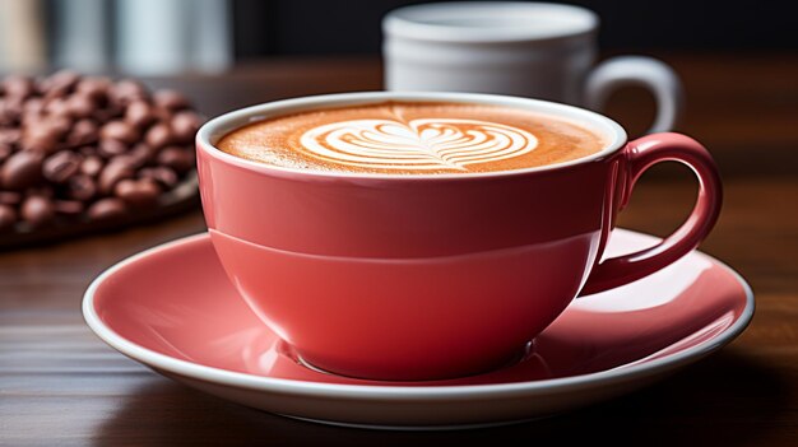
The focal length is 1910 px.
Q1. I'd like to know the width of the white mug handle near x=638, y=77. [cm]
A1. About 3.5cm.

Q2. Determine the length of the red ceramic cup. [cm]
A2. About 10.8cm.

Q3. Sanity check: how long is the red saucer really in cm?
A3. About 15.3cm.

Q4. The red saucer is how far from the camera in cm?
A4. About 44.5cm.

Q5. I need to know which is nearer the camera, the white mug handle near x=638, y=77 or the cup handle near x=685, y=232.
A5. The cup handle.

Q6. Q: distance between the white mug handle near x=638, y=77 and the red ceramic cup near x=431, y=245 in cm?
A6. About 31.4cm.

